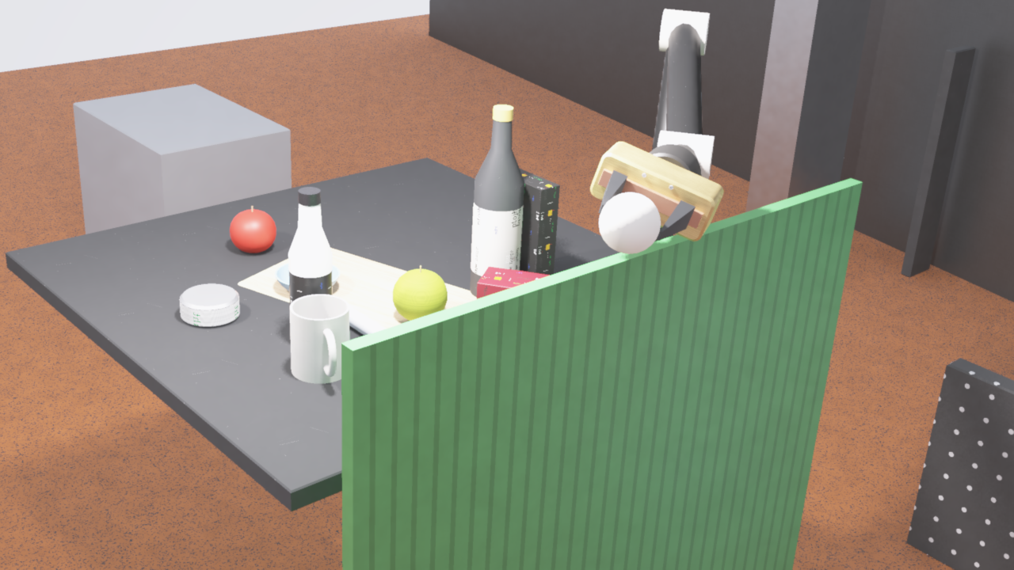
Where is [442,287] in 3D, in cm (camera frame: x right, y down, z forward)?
(-9.5, 0.4, 184.1)

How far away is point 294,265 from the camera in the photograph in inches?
67.49

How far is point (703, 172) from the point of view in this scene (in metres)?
1.57

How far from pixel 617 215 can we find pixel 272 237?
87.9 centimetres

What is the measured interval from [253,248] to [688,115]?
78.0cm

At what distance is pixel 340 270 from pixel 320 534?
97.8 cm

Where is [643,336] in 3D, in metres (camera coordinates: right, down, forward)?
(0.171, 0.065, 1.566)

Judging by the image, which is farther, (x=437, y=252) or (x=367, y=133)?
(x=367, y=133)

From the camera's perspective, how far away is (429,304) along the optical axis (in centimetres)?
182.4

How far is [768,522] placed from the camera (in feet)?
6.43

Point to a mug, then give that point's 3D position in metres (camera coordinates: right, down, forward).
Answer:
[318, 337], at (-0.249, 0.070, 1.652)

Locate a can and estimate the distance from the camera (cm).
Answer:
(209, 305), 179.9 cm

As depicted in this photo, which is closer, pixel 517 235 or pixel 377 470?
pixel 377 470

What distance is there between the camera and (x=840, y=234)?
5.907 feet

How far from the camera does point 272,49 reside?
661.4 cm

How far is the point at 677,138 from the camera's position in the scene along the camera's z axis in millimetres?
1578

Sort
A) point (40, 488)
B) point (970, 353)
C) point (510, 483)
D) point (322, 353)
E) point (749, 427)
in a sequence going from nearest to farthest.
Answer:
point (510, 483)
point (322, 353)
point (749, 427)
point (40, 488)
point (970, 353)

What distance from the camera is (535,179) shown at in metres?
1.95

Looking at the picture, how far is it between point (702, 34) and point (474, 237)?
0.46 m
